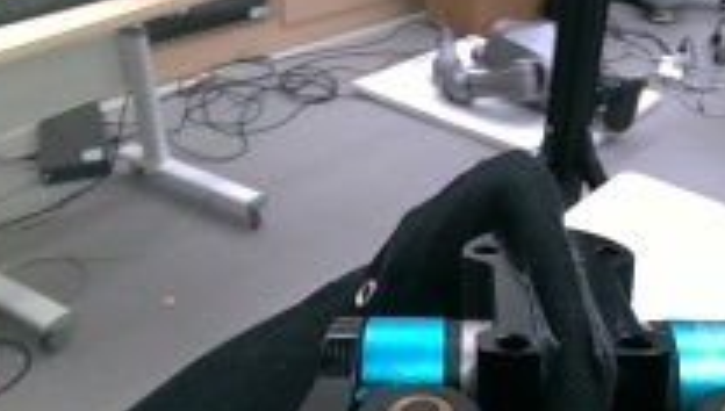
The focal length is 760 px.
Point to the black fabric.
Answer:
(548, 273)

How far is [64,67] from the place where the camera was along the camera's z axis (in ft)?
6.368

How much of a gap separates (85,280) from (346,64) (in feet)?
4.907

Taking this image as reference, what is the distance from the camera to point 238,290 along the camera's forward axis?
5.915 ft

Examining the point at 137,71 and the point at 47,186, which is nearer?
the point at 137,71

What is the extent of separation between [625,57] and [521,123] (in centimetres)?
85.4

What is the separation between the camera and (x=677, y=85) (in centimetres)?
279.7

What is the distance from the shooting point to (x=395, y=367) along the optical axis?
0.087 m

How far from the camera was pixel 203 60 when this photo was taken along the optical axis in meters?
2.955

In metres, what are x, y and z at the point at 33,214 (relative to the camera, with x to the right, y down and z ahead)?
(-0.849, 0.027, 2.112)

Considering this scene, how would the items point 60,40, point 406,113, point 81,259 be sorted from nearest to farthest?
point 60,40 < point 81,259 < point 406,113

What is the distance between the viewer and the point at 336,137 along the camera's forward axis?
2.478 meters

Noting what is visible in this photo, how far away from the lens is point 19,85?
186.2 centimetres

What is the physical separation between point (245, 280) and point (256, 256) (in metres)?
0.099

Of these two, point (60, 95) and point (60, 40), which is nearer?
point (60, 40)

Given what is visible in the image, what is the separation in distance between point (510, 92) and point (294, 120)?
2.360 ft

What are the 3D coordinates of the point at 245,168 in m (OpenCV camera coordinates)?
(-0.333, -0.104, 2.308)

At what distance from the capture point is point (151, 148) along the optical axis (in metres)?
2.159
